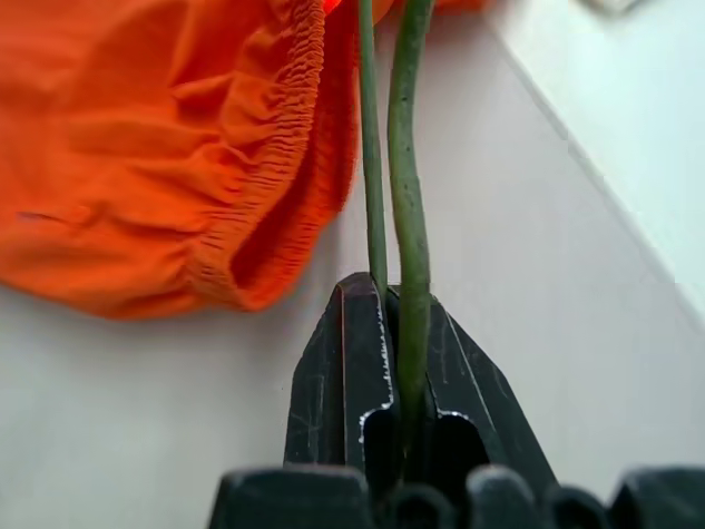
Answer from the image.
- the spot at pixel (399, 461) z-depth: 0.061 metres
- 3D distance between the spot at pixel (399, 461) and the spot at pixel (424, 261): 0.029 metres
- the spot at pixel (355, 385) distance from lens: 0.060 metres
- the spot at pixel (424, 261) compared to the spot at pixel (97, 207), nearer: The spot at pixel (424, 261)
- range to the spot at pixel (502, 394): 0.062 metres
